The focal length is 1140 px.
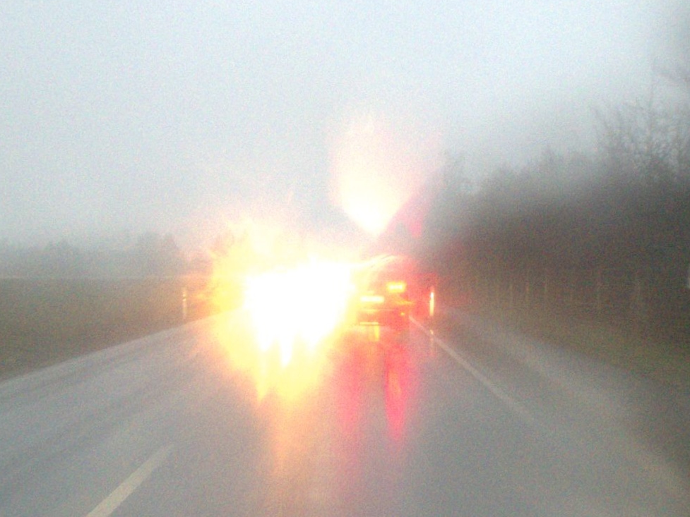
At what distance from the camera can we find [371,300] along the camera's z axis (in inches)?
998

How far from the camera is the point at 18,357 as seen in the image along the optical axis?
21.8 metres

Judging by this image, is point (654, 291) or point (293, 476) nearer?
point (293, 476)

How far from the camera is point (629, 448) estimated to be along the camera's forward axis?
10183 mm

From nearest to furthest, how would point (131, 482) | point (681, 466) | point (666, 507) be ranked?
point (666, 507) < point (131, 482) < point (681, 466)

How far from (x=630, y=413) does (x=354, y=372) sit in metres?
13.1

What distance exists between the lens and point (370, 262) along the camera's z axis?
25.5 metres

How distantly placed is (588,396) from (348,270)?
451 inches

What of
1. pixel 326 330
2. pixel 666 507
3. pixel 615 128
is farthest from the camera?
pixel 615 128

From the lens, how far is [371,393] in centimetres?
2531

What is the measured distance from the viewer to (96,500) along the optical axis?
24.2 feet

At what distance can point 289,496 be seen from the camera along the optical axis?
25.1ft

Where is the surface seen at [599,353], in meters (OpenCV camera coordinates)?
(5.43, 1.94, 24.11)

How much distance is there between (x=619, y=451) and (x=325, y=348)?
15620 mm

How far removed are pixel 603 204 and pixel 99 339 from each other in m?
20.1

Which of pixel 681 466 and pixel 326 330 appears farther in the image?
pixel 326 330

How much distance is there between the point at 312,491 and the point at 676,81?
29.7 m

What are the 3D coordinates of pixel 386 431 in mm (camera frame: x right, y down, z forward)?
(919, 3635, 25067)

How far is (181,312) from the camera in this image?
39864 mm

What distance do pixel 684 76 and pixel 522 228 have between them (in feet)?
47.1

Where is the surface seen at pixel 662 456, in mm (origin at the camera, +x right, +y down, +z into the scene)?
(2770, 1653, 9859)

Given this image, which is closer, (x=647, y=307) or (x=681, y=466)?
(x=681, y=466)

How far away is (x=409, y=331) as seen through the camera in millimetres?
25397
